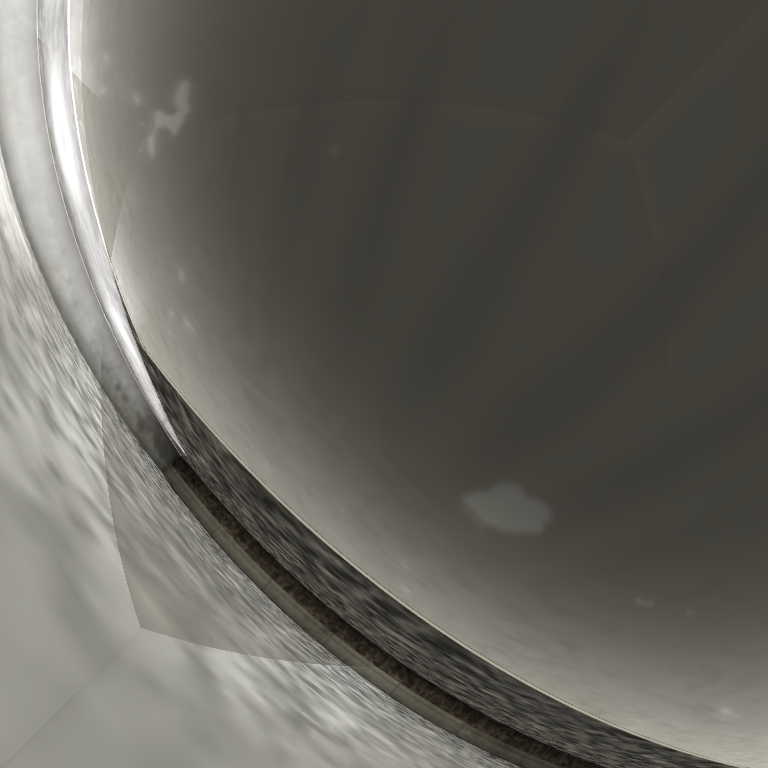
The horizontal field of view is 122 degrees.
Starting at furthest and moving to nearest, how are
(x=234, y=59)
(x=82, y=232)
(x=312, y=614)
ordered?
(x=312, y=614) > (x=82, y=232) > (x=234, y=59)

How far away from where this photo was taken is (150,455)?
1267mm

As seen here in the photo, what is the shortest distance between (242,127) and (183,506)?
1189 millimetres

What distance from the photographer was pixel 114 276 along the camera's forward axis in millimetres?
387

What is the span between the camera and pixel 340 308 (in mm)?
116

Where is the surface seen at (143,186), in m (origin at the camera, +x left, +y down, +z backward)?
(0.154, -0.126, -0.170)

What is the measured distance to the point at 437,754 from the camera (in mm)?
254

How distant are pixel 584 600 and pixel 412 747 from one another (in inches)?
11.47

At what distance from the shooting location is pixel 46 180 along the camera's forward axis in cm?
47.4

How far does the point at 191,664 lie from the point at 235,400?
0.19 m

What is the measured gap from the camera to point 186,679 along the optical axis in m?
0.08

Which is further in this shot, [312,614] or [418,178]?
[312,614]

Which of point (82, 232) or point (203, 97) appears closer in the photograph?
point (203, 97)

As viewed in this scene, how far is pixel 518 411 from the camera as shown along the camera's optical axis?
0.09 m

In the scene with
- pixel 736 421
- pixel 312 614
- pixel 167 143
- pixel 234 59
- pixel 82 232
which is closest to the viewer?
pixel 736 421

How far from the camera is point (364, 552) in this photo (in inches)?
10.75

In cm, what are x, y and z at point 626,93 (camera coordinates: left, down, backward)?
(-4.0, -4.7, -3.5)

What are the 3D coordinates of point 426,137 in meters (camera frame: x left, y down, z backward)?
(-0.009, -0.052, -0.064)

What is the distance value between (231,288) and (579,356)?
15.2 centimetres

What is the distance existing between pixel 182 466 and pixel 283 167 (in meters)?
1.63

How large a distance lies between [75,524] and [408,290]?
0.15 m

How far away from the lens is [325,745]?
10.9cm

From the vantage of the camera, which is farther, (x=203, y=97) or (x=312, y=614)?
(x=312, y=614)
